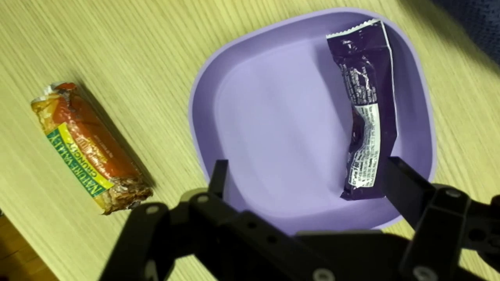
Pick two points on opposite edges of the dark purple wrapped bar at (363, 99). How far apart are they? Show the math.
True size ≈ 13.8 cm
Edge pixels: (357, 25), (372, 198)
Size in the image = √((372 - 357)² + (198 - 25)²) = 174 px
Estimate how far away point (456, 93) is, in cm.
24.2
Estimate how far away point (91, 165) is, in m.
0.24
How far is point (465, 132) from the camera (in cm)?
24.9
